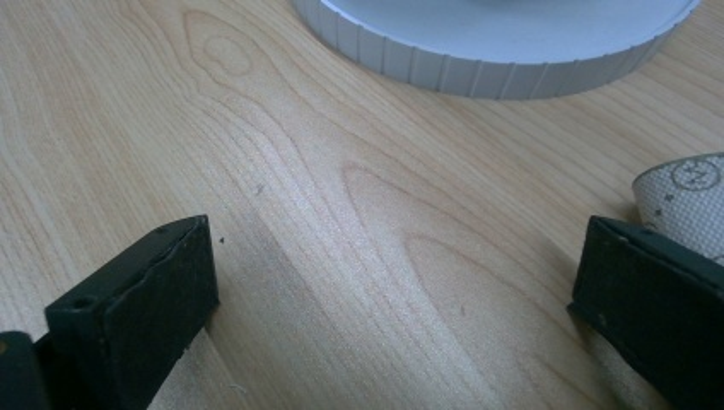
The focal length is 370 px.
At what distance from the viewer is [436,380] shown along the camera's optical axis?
87 mm

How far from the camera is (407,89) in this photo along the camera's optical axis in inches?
5.03

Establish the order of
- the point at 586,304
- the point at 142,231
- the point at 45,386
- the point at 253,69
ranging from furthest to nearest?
the point at 253,69, the point at 142,231, the point at 586,304, the point at 45,386

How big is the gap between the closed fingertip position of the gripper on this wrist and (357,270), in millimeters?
20

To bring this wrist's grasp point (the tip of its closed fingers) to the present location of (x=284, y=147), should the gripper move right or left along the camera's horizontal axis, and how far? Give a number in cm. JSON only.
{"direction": "left", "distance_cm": 3.3}

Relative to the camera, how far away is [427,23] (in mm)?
123

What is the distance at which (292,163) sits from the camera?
11.4 centimetres

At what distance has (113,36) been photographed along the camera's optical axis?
0.140 m

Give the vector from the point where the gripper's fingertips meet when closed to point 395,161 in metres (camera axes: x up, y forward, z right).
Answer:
(0.020, 0.002, 0.002)

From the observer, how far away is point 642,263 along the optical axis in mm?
65

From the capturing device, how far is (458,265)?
10.0 centimetres

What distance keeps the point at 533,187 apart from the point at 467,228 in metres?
0.025

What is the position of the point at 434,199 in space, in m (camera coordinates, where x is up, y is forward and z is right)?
(0.002, 0.109, 0.021)

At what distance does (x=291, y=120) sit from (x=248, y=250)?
4.6 cm

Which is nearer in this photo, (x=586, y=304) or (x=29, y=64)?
(x=586, y=304)

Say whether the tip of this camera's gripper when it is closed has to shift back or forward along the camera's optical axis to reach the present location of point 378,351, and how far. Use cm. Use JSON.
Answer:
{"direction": "back", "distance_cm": 2.2}

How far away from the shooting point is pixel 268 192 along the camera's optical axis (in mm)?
110

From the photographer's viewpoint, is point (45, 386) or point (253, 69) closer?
point (45, 386)

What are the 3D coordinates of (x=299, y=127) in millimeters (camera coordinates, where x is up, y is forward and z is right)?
(25, 121, -20)

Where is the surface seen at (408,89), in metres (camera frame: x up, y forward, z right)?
(0.040, 0.128, 0.016)

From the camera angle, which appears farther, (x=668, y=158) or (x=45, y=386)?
(x=668, y=158)

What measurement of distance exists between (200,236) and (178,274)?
0.010 meters

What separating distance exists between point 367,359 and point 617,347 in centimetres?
5.2

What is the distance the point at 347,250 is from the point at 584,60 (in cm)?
9.5

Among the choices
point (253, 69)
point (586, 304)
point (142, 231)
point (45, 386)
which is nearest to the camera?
point (45, 386)

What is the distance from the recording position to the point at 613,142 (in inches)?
4.63

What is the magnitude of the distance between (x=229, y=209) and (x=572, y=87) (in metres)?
0.118
